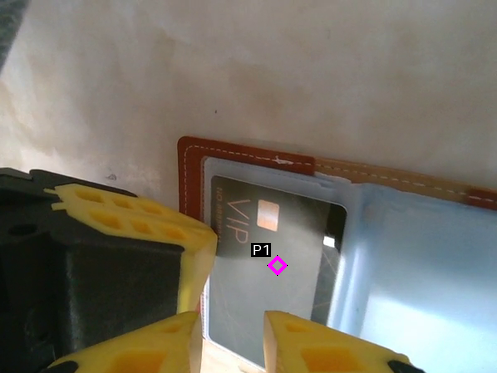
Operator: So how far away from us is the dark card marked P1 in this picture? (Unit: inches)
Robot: 4.8 inches
